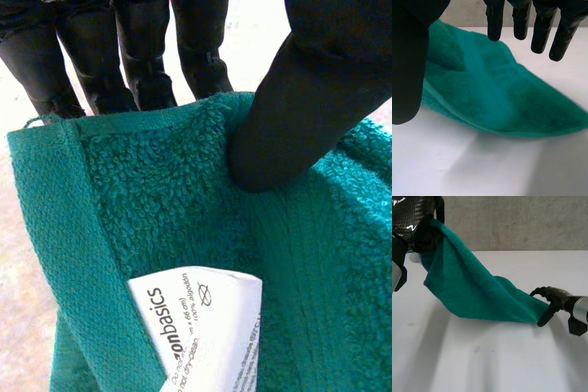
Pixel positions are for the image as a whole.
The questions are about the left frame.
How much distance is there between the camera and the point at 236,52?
0.866 meters

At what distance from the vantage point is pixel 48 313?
63.1cm

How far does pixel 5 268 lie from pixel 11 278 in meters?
0.023

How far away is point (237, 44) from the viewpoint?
2.855 ft

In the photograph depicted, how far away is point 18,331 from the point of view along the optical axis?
611mm

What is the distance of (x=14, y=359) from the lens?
0.598 metres

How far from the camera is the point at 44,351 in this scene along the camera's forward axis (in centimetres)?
61.3

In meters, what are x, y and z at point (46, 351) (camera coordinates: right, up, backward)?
(-0.294, -0.305, -0.614)

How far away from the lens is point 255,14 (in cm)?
89.6

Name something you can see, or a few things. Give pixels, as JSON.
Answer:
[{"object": "green towel", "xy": [164, 197]}]

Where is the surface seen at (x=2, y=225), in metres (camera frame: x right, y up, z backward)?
(-0.400, -0.060, -0.649)

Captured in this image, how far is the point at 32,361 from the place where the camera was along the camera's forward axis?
0.605 meters
